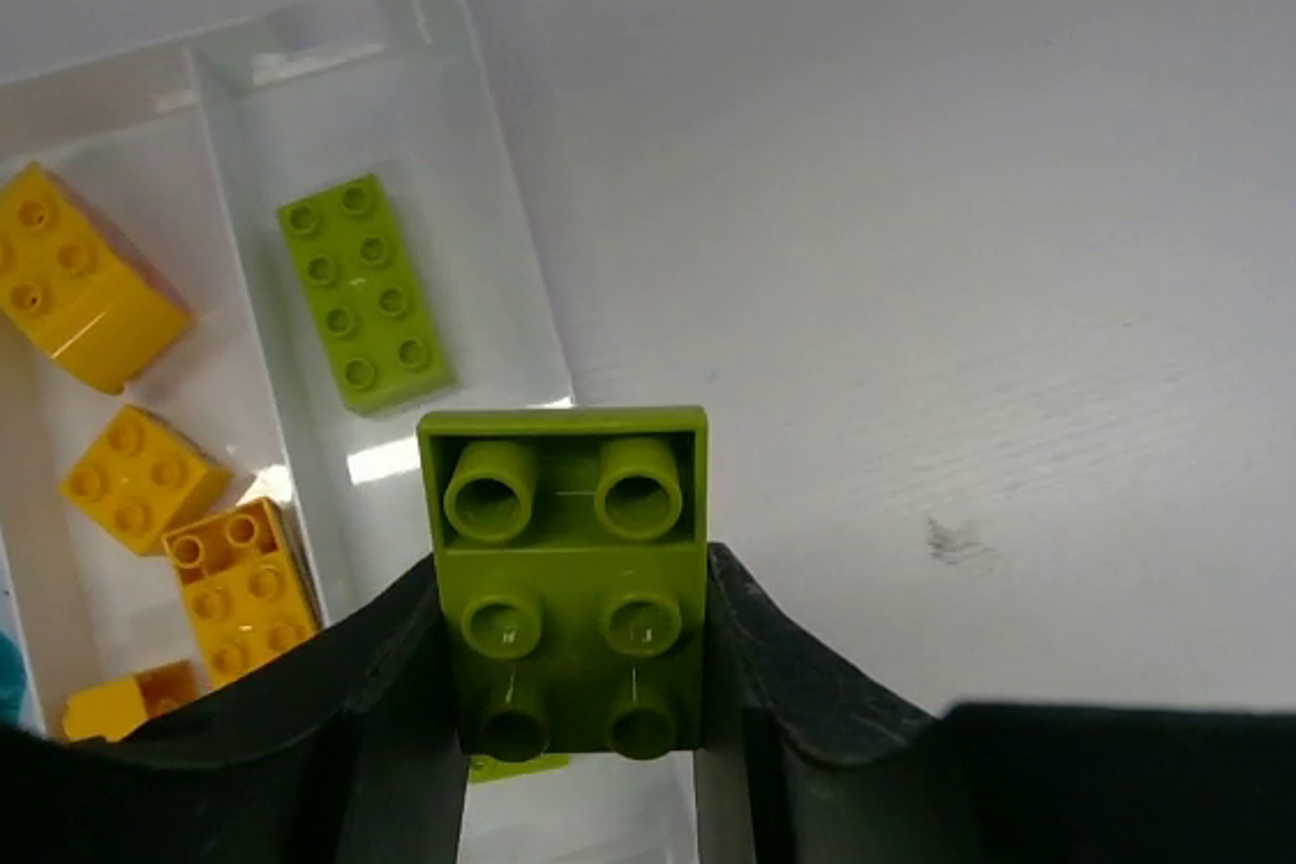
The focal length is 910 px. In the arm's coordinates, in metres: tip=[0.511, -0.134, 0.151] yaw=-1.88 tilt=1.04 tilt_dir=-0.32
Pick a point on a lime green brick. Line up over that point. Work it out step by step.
Lime green brick: at (569, 557)
Going straight down, the gripper lands at: (580, 558)
Error right in the image ≈ -0.001 m
Error up in the image ≈ -0.001 m
Image right, in the arm's axes = (cos(yaw), sin(yaw)) = (cos(-1.88), sin(-1.88)) = (-0.304, -0.953)
Image up, in the arm's axes = (-sin(yaw), cos(yaw)) = (0.953, -0.304)
Move = error right · image right + error up · image up = -0.001 · (-0.304, -0.953) + (-0.001) · (0.953, -0.304) = (-0.001, 0.001) m
Goal = tip + move = (0.511, -0.134) + (-0.001, 0.001) = (0.510, -0.133) m
Distance to move = √((-0.001)² + 0.001²) = 0.001 m
Lined up to begin with (within 0.02 m)? 0.001 < 0.02, so yes
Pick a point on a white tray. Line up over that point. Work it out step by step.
White tray: at (514, 211)
Going straight down, the gripper lands at: (580, 558)
Error right in the image ≈ -0.023 m
Error up in the image ≈ 0.111 m
Image right, in the arm's axes = (cos(yaw), sin(yaw)) = (cos(-1.88), sin(-1.88)) = (-0.304, -0.953)
Image up, in the arm's axes = (-sin(yaw), cos(yaw)) = (0.953, -0.304)
Move = error right · image right + error up · image up = -0.023 · (-0.304, -0.953) + 0.111 · (0.953, -0.304) = (0.113, -0.012) m
Goal = tip + move = (0.511, -0.134) + (0.113, -0.012) = (0.624, -0.146) m
Distance to move = √(0.113² + (-0.012)²) = 0.114 m
Lined up to begin with (within 0.02 m)? 0.114 ≥ 0.02, so no
